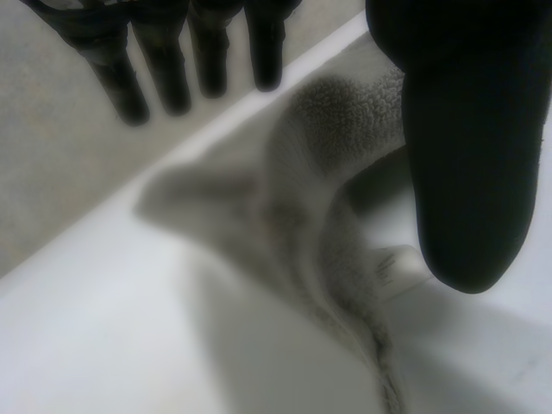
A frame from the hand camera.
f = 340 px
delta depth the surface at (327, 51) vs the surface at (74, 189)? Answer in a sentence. The depth of the surface at (327, 51) exceeds that of the surface at (74, 189) by 88 mm.
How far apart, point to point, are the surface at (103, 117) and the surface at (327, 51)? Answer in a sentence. distance from the surface at (103, 117) to the surface at (327, 51) is roughly 439 mm
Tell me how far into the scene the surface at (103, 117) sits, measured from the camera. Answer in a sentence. The image puts the surface at (103, 117) at a depth of 581 mm.
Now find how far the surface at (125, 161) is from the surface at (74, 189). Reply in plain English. Straight-line distance, the surface at (74, 189) to the surface at (125, 161): 98 mm.
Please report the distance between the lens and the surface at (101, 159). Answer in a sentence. From where the picture was taken, the surface at (101, 159) is about 592 mm away.
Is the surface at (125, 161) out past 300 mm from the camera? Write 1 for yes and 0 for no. 1
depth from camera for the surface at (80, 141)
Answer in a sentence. Looking through the camera, the surface at (80, 141) is about 572 mm away.
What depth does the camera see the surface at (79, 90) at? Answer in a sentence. Seen from the camera, the surface at (79, 90) lies at a depth of 555 mm.
